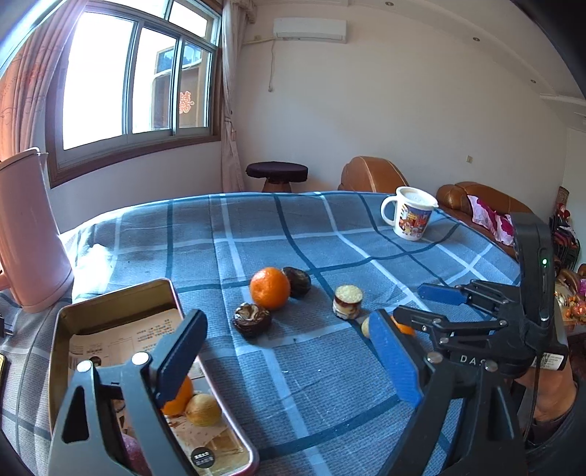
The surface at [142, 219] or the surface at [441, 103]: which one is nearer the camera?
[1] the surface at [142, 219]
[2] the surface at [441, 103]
[1] the surface at [142, 219]
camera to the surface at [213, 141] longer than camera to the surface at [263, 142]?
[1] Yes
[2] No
[2] No
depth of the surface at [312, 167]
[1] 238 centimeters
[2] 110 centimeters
[1] 238 centimeters
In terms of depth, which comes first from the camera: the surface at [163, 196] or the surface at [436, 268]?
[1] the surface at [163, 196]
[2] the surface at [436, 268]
[2] the surface at [436, 268]
